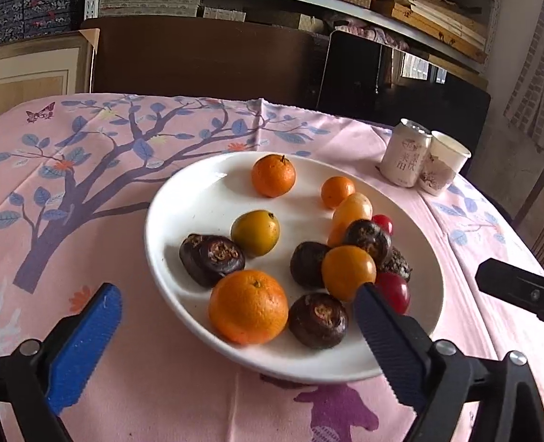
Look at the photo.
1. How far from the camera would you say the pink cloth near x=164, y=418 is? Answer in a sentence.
The distance between the lens and the pink cloth near x=164, y=418 is 5.3 inches.
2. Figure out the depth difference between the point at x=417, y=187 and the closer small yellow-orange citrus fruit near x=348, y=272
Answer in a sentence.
Behind the small yellow-orange citrus fruit near x=348, y=272, at a greater camera distance, sits the point at x=417, y=187, by 9.7 inches.
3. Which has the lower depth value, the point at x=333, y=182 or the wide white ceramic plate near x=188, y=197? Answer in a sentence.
Measured from the camera, the closer of the point at x=333, y=182 and the wide white ceramic plate near x=188, y=197 is the wide white ceramic plate near x=188, y=197.
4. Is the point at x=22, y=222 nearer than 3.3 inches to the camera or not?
no
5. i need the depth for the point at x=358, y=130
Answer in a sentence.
Measured from the camera, the point at x=358, y=130 is 21.9 inches away.
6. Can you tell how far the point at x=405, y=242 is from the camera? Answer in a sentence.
The picture puts the point at x=405, y=242 at a depth of 11.0 inches.
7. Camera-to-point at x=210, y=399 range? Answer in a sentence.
The distance between the camera and the point at x=210, y=399 comes out to 5.9 inches.
